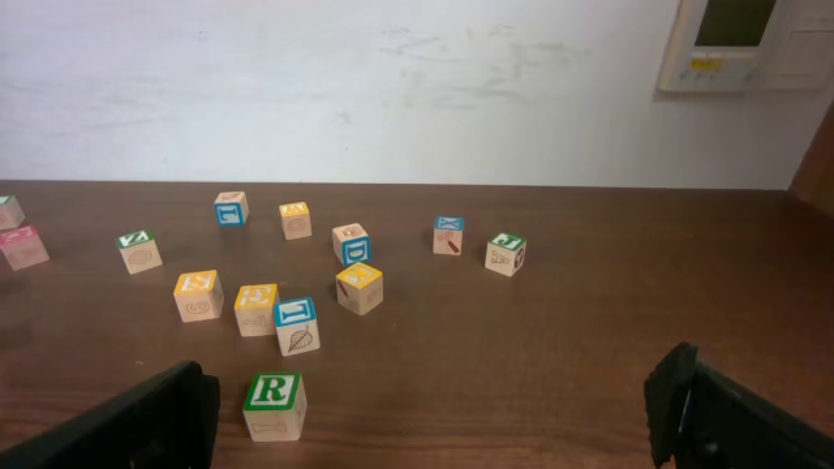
Prompt: In the robot's view, is the wooden cube at [360, 278] narrower than 70 mm?
[a] No [b] Yes
Response: b

Prompt: Considering only width, is the plain-faced cube at [508, 245] too wide to pass between fingers opened to 19 mm?
[a] No [b] Yes
Response: b

Prompt: Could you work out how the wooden cube at [360, 278] must move to reach the plain-faced cube at [508, 245], in terms of the camera's left/right, up/down and forward/back?
[a] left: 141 mm; up: 27 mm; forward: 54 mm [b] left: 141 mm; down: 27 mm; forward: 54 mm [c] right: 141 mm; up: 27 mm; forward: 54 mm [d] right: 141 mm; down: 27 mm; forward: 54 mm
Response: c

